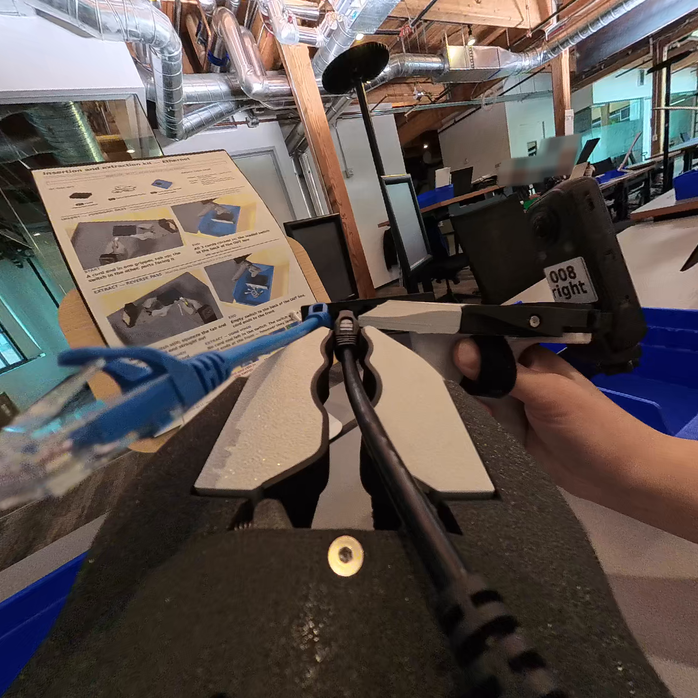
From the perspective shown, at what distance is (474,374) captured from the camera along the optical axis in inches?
6.59

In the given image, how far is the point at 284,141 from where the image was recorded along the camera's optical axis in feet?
12.821

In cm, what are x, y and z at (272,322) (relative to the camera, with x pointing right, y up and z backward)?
(-11.8, 4.0, -45.8)

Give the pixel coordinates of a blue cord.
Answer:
(210, 362)

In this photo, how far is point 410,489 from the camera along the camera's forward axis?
64 millimetres

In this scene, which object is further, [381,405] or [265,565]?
[381,405]

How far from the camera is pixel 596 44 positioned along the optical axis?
4.405 metres

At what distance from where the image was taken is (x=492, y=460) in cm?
7.0

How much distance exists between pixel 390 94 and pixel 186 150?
3.204 meters

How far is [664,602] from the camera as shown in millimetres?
209

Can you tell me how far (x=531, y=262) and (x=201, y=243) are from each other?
4.466 ft

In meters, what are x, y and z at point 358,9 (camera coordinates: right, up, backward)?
(0.078, 2.624, -2.288)

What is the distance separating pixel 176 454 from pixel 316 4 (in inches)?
146.56

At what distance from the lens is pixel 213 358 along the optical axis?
0.264ft

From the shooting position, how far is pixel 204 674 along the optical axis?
3.8 cm

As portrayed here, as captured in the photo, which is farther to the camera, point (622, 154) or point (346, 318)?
point (622, 154)

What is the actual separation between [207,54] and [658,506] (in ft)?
13.927

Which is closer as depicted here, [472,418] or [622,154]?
[472,418]

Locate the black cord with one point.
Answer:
[378,429]
